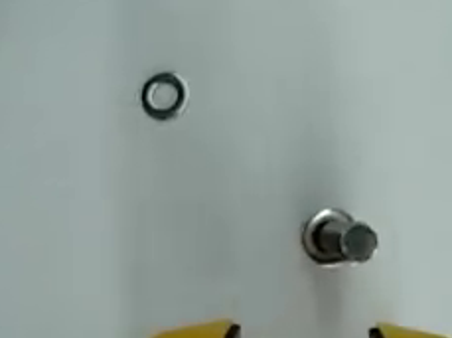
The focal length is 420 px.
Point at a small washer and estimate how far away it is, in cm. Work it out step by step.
Position in the image: (164, 95)
Endpoints: (147, 113), (180, 80)
Apparent size = √((180 − 147)² + (113 − 80)²) = 47 px
Real size ≈ 1.9 cm
Distance from the camera = focal length × real size / apparent size = 420 × 1.9 / 47 = 17.0 cm
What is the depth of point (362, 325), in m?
0.144
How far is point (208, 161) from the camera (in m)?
0.155
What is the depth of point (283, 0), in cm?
16.8
